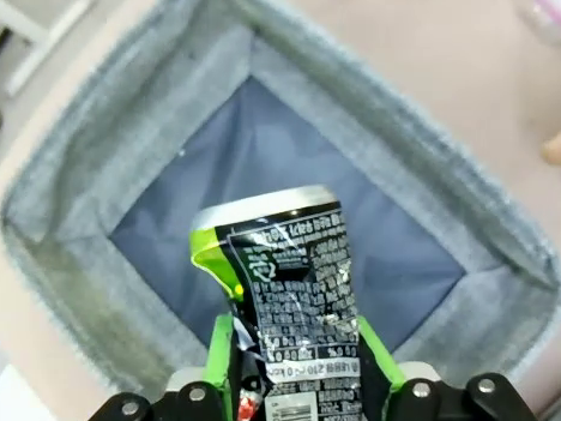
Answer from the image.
Question: Along the viewing direction, how far away is the crumpled can at pixel (290, 276)?
Answer: 123 millimeters

Question: What is the distance between the camera and the point at (269, 190)?
Answer: 297 millimeters

Question: Checking: how far is the point at (357, 269) from my camera right now?
Answer: 269 millimeters

Question: What is the Euclidean distance between the crumpled can at pixel (290, 276) and the point at (2, 341)?
Answer: 329 millimeters

Question: Does the point at (18, 161) or the point at (320, 262) sit farther from the camera?
Answer: the point at (18, 161)

Question: Which has the lower depth value, the point at (109, 34) or the point at (385, 290)?
Answer: the point at (385, 290)

